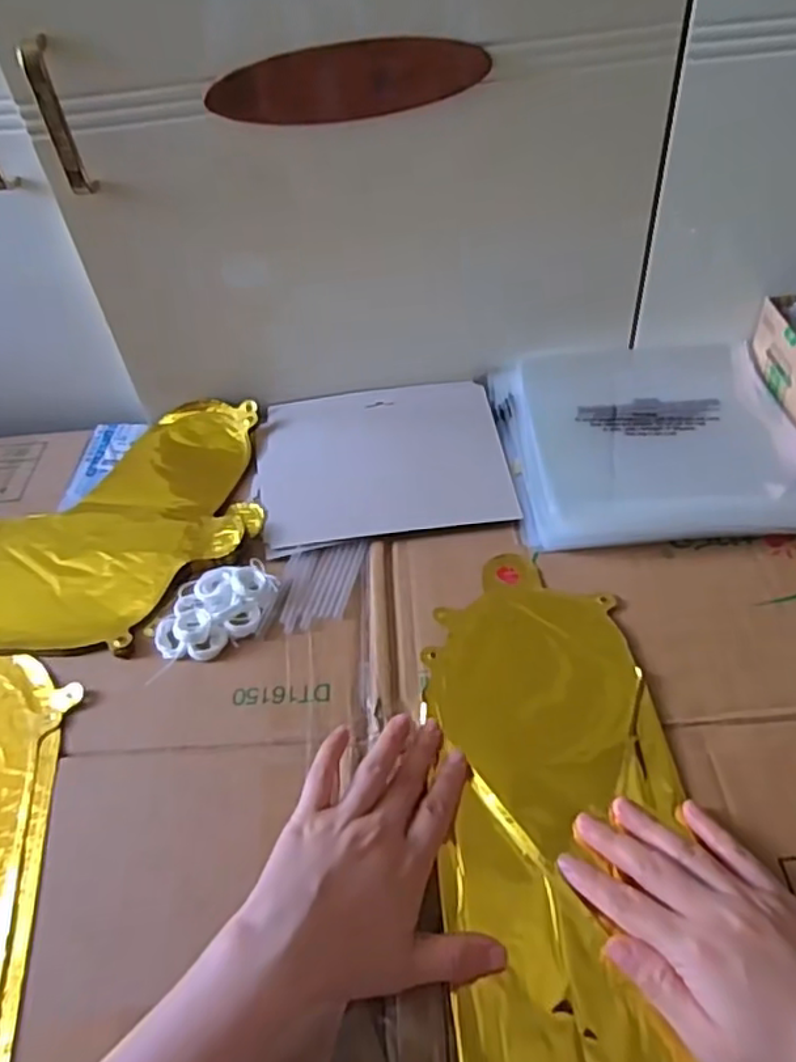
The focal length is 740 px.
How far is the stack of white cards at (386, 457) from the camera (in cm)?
61.5
